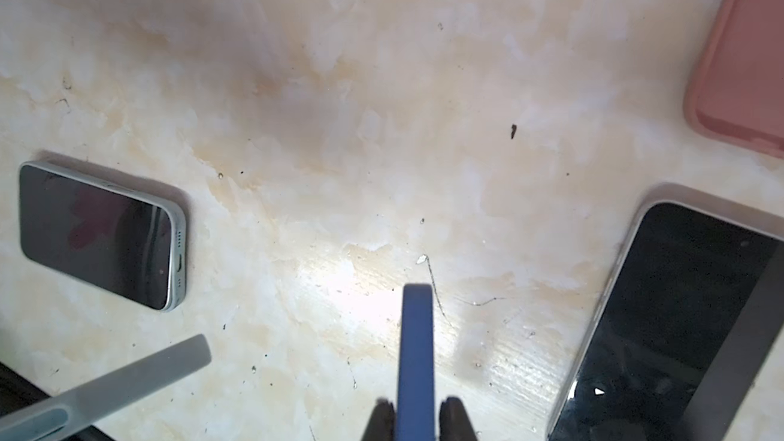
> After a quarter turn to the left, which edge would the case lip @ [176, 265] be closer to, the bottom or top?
bottom
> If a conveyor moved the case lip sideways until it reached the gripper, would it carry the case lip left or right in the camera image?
right
